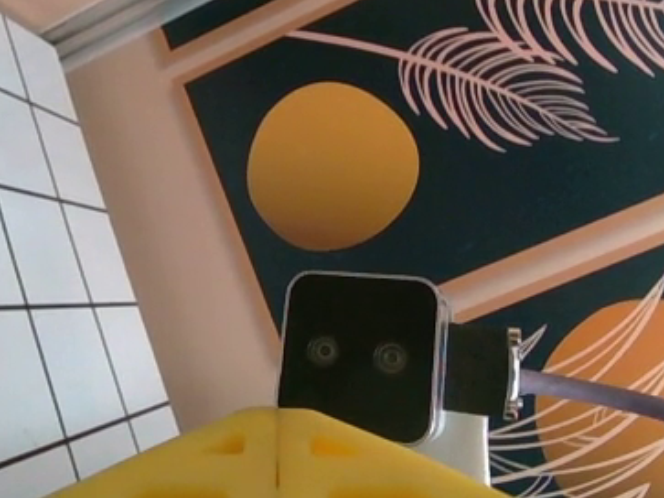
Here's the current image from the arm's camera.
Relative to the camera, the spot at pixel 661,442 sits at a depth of 68.8 cm.
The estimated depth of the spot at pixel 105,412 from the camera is 57.7 cm.
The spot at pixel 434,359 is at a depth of 18.6 cm.
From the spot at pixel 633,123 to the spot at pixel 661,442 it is 29.1 cm.
